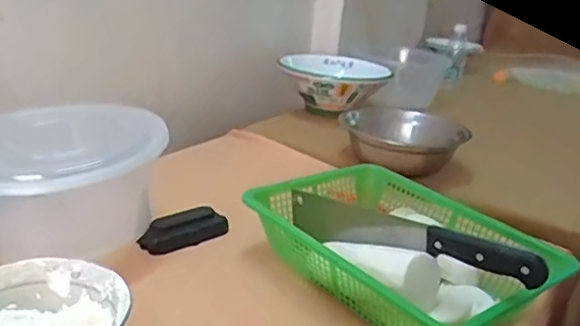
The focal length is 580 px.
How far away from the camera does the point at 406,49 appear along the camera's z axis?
1.48 meters

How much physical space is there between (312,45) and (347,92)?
0.38 meters

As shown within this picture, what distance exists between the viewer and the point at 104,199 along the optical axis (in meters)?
0.65

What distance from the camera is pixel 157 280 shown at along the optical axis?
674mm

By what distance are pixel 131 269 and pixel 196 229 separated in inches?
3.43

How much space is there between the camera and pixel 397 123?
99.9 centimetres

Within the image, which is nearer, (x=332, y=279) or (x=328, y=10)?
(x=332, y=279)

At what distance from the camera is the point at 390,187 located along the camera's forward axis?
0.77 m

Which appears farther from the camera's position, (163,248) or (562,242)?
(562,242)

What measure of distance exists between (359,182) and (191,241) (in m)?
0.23

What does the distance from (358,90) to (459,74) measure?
59.7 cm

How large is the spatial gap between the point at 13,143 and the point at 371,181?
43.1 cm

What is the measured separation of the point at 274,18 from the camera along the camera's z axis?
1.45 m

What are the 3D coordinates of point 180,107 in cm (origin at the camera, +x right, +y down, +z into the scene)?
(-21.3, -10.8, 113.4)

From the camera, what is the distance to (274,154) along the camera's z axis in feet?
3.21

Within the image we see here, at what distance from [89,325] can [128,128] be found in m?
0.22

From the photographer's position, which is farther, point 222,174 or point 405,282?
point 222,174

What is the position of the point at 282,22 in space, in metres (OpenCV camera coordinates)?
(-0.019, -0.347, 1.443)

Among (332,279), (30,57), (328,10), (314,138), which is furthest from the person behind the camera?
(328,10)

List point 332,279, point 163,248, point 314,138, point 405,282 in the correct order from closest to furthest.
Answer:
point 405,282 < point 332,279 < point 163,248 < point 314,138

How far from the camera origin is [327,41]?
4.634ft

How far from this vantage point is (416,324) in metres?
0.50

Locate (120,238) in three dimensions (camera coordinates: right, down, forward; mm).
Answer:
(-195, 87, 669)
